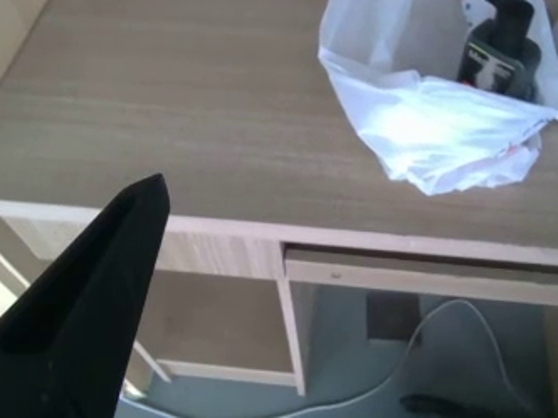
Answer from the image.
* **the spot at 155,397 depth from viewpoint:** 109.2 centimeters
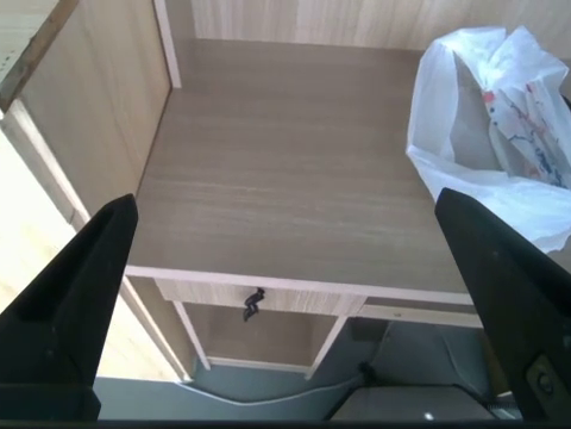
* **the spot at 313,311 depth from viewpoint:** 57.4 centimeters
